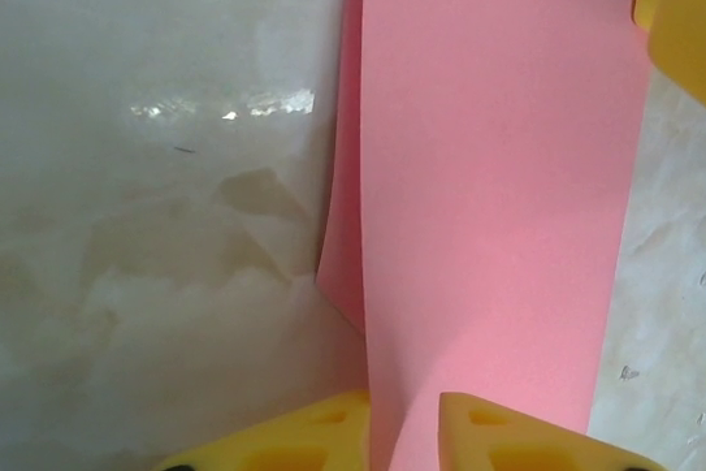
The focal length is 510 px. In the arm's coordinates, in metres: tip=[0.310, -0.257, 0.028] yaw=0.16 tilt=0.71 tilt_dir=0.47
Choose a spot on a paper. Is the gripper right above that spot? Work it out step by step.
Paper: pixel (505, 172)
Where the gripper would land: (369, 385)
Error right in the image ≈ 0.036 m
Error up in the image ≈ 0.040 m
Image right, in the arm's axes = (cos(yaw), sin(yaw)) = (cos(0.16), sin(0.16)) = (0.987, 0.159)
Image up, in the arm's axes = (-sin(yaw), cos(yaw)) = (-0.159, 0.987)
Move = error right × image right + error up × image up = 0.036 × (0.987, 0.159) + 0.040 × (-0.159, 0.987) = (0.029, 0.045) m
Target = tip + move = (0.310, -0.257) + (0.029, 0.045) = (0.339, -0.212) m
Length of the move = √(0.029² + 0.045²) = 0.054 m
Lined up (within 0.02 m)? 0.054 ≥ 0.02, so no
